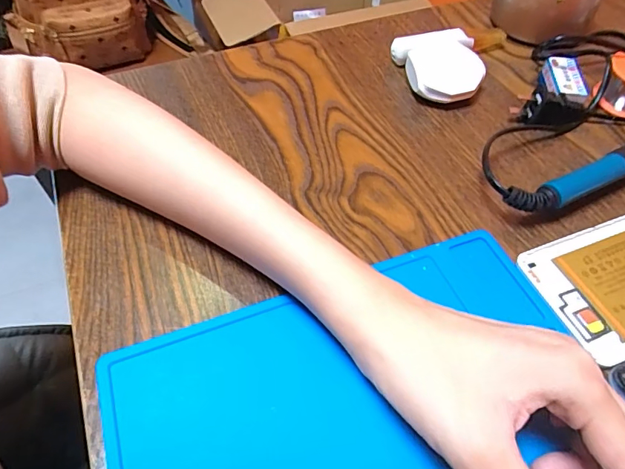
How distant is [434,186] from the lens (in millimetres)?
303

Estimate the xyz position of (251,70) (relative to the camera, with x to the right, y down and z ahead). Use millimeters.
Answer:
(-52, -139, 382)

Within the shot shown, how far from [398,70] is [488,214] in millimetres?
164

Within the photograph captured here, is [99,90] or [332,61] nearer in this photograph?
[99,90]

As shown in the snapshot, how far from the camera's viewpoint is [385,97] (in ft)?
1.19

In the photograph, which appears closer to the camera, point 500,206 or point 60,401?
point 500,206

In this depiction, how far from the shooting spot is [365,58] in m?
0.39

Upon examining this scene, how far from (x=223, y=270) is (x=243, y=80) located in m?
0.19

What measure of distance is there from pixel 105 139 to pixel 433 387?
212 millimetres

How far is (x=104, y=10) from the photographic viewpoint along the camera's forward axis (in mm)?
805

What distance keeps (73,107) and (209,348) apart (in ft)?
0.51

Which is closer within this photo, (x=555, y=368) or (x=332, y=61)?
(x=555, y=368)

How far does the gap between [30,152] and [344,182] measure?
191mm

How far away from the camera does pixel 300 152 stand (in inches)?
12.63

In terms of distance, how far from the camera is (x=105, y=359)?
0.729ft

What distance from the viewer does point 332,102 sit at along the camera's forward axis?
0.36 meters

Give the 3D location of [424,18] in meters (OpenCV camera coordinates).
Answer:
(0.113, -0.218, 0.453)

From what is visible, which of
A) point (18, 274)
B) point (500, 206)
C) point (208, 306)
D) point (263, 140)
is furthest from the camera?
point (18, 274)

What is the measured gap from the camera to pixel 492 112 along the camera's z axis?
35.1 centimetres

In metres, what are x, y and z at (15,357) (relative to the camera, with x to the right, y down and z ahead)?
(-0.286, 0.119, 0.434)

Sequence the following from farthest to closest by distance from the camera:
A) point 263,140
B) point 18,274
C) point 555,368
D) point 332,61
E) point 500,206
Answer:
point 18,274 > point 332,61 > point 263,140 > point 500,206 > point 555,368

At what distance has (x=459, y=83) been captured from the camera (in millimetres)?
343
